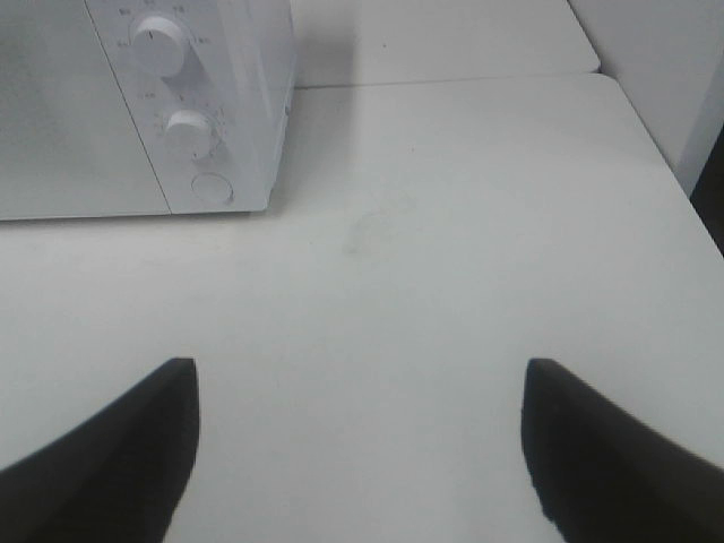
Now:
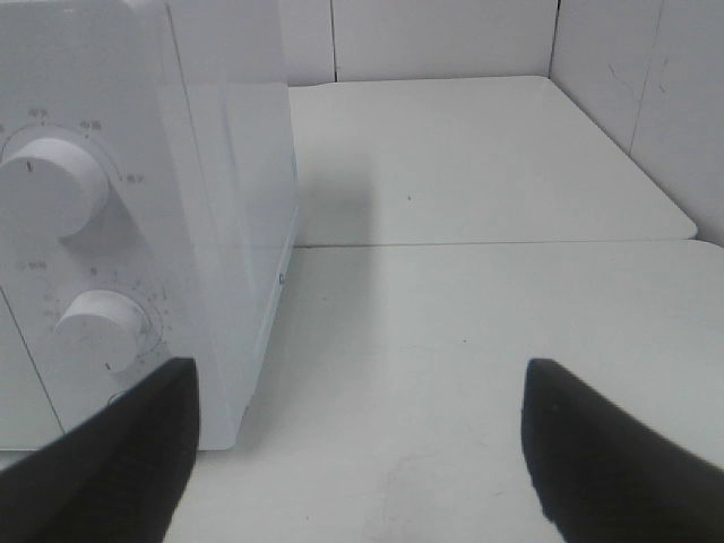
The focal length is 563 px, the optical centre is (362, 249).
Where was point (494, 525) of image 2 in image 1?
[417, 243]
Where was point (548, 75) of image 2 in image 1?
out of view
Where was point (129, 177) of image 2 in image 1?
[200, 39]
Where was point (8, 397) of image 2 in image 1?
[132, 179]
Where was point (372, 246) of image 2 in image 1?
[353, 85]
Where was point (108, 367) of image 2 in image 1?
[195, 155]
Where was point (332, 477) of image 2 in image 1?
[325, 225]
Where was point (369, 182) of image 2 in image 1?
[352, 33]
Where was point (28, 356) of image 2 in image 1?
[144, 152]
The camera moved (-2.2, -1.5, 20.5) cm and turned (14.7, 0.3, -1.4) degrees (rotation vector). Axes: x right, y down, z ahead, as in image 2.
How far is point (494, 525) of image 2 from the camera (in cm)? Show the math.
Same point in image 1: (417, 243)
Lens distortion: small
With the camera's turn undone = (417, 243) rotated by (-14.7, -0.3, 1.4) degrees = (414, 392)
Parallax in y = 392 − 525 = -133 px
Pixels from centre = 392 − 249 = 143 px
Depth = (focal length × move down − pixels from centre × move ahead) / parallax = (563 × (-1.5) − 143 × 20.5) / (-133) = (-844.5 − 2931.5) / (-133) = -3776 / (-133) = 28.4 cm
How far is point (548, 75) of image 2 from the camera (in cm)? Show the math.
Same point in image 1: out of view, so can't triangulate
Depth by eye ≈ 103.0 cm
